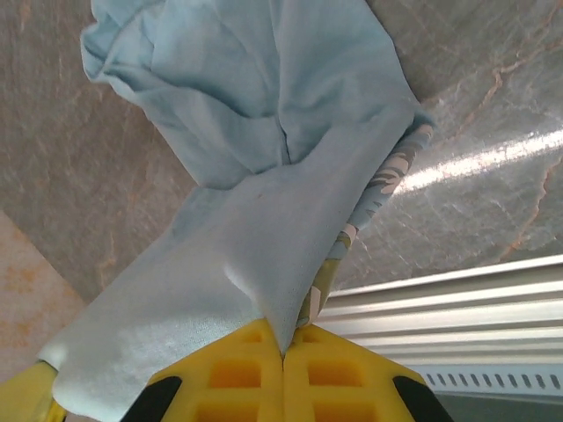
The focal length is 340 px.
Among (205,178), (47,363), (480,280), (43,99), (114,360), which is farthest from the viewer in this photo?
(43,99)

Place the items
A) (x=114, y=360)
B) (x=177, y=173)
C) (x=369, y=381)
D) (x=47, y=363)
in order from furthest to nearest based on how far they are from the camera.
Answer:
(x=177, y=173) > (x=47, y=363) > (x=114, y=360) > (x=369, y=381)

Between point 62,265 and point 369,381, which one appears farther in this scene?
point 62,265

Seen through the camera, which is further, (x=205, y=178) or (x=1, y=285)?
(x=1, y=285)

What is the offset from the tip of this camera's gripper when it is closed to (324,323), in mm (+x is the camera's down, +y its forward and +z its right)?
(98, 300, 44)

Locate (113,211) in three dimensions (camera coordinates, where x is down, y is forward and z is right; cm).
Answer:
(0.4, 44.8, -22.5)

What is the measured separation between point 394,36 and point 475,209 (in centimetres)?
13.7

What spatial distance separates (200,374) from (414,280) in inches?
11.13

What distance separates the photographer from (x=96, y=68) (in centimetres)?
30.7

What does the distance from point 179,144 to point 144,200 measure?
4.74 inches

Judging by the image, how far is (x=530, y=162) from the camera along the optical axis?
0.734ft

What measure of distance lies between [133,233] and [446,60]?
0.407 metres

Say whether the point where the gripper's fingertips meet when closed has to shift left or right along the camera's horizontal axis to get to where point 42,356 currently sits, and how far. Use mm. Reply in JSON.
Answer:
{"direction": "left", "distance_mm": 147}

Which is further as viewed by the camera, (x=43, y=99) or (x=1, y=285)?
(x=1, y=285)

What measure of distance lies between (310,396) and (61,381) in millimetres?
194

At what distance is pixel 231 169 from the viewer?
31.2 centimetres

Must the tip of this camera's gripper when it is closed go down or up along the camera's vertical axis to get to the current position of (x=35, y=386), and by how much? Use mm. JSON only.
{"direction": "down", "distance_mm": 67}

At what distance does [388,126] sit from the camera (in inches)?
8.23

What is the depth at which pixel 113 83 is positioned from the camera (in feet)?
0.997

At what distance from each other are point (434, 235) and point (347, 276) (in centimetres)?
9.7

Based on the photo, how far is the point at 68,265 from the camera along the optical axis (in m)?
0.590

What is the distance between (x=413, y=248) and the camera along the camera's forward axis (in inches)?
11.59

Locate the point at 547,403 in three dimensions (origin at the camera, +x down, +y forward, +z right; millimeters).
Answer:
(184, 321, 247)

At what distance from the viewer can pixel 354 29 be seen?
0.730 feet

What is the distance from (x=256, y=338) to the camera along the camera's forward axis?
8.0 centimetres

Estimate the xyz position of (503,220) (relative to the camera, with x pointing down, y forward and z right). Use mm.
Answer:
(9, 250, 160)

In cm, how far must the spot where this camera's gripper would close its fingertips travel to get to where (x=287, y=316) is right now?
0.8
